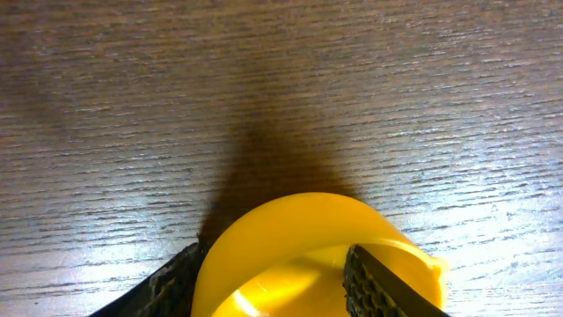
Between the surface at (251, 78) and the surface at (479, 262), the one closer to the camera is the surface at (251, 78).
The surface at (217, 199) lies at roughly 3.6 inches from the camera.
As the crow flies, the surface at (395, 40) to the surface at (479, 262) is 3.3 inches.
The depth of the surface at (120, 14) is 2.9 inches.
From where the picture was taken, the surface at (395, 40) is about 3.0 inches away.
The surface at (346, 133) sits 3.3 inches from the camera.
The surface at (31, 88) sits 3.1 inches from the camera.
